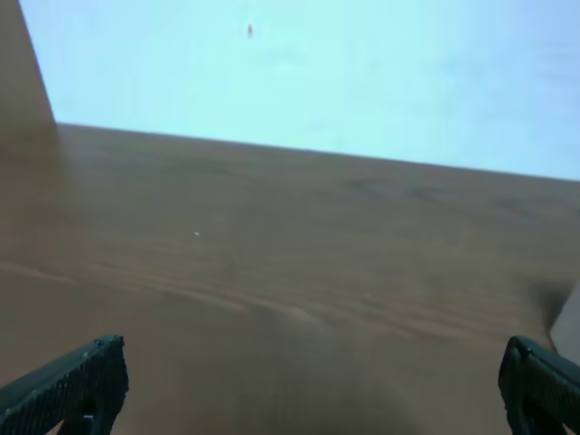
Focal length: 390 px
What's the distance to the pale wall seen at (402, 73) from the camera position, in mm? 525 millimetres.
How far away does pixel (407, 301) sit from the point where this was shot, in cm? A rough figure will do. 34 centimetres.
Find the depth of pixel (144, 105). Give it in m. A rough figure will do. 0.63 metres.
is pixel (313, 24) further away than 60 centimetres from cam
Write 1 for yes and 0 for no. 0
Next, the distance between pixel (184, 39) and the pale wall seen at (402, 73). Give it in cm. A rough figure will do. 31 centimetres.
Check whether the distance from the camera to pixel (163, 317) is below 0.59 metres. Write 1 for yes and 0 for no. 1
